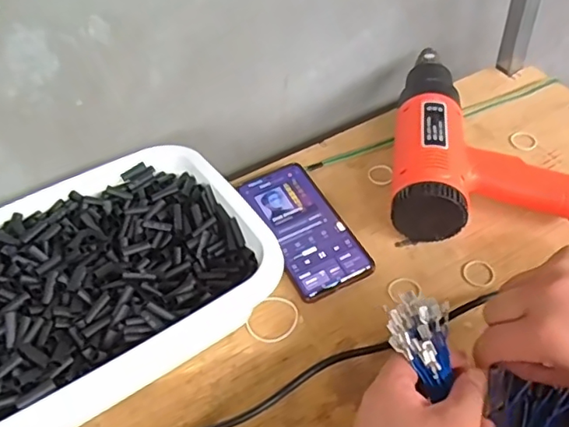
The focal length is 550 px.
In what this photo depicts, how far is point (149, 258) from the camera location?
0.482 metres

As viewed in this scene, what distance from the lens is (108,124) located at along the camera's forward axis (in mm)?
572

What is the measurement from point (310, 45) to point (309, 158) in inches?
5.39

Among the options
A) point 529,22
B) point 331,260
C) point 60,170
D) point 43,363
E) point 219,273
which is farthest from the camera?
point 529,22

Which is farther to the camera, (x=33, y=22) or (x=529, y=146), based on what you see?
(x=529, y=146)

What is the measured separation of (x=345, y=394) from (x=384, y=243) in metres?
0.162

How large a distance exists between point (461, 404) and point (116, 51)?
0.432 metres

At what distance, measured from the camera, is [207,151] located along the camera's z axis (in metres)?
0.657

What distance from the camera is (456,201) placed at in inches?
19.28

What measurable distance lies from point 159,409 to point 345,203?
0.272 m

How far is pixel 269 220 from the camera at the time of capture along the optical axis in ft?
1.848

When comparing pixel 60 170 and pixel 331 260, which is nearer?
pixel 331 260

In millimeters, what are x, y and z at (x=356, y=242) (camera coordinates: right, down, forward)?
(71, 28, 536)

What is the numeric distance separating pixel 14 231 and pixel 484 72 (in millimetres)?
594

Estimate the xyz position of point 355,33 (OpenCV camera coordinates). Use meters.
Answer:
(0.086, -0.218, 0.668)

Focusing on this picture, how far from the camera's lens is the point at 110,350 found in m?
0.402

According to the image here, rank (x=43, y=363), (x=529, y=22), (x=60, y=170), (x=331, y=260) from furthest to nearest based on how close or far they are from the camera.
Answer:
1. (x=529, y=22)
2. (x=60, y=170)
3. (x=331, y=260)
4. (x=43, y=363)

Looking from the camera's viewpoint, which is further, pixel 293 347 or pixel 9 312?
pixel 293 347

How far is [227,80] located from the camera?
629 millimetres

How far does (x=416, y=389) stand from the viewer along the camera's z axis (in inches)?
14.86

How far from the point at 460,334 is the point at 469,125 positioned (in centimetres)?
28.5

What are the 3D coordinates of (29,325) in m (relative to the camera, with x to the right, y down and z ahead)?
(-0.185, 0.081, 0.411)

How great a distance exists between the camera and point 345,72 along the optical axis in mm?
696
